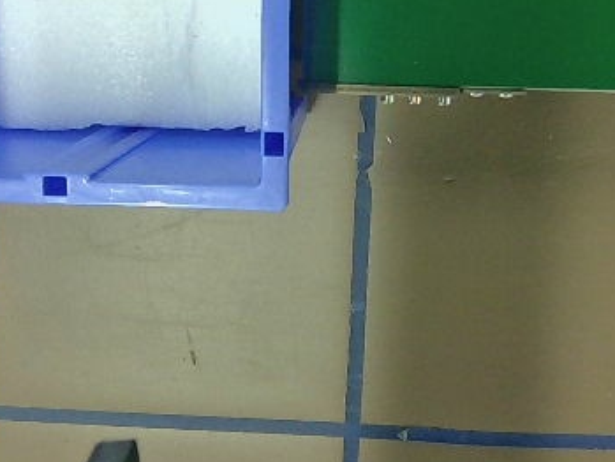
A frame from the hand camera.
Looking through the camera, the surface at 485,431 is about 20.9 inches away.
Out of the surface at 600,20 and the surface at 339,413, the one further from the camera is the surface at 339,413.
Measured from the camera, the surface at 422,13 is 15.3 inches away.
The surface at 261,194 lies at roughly 14.1 inches from the camera.
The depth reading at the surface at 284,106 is 13.8 inches.
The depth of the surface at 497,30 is 15.3 inches.
